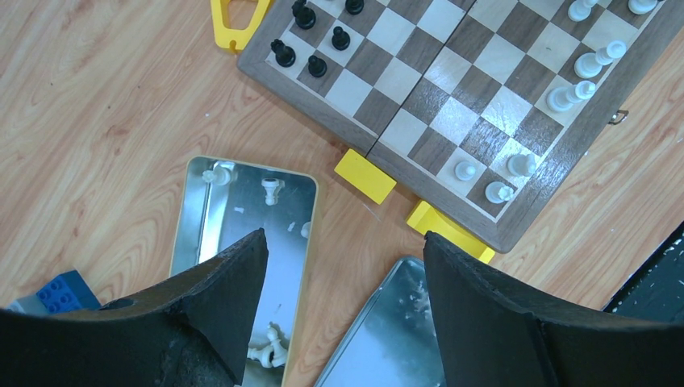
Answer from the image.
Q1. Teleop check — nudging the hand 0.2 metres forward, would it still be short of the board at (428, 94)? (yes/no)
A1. no

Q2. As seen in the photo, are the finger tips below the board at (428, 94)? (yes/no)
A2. yes

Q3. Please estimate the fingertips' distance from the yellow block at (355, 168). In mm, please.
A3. 156 millimetres

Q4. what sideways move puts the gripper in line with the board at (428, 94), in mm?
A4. 68 millimetres right

